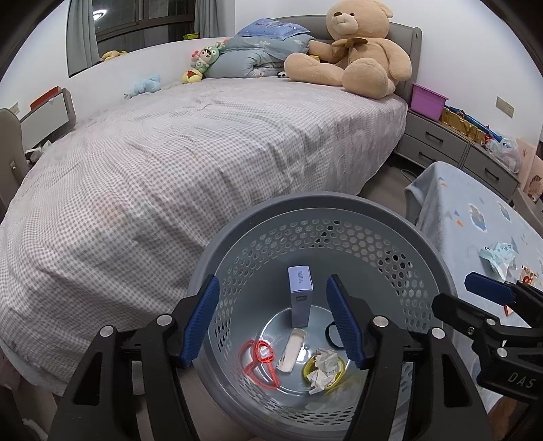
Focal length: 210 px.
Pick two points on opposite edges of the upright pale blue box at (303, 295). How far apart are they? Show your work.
Physical span: about 3.1 cm
Edge pixels: (291, 297), (312, 295)
Span in pixels = sqrt((312 - 291)^2 + (297 - 295)^2) = 21 px
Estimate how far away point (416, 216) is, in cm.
55.1
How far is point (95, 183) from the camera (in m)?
0.199
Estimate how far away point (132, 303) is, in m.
0.208
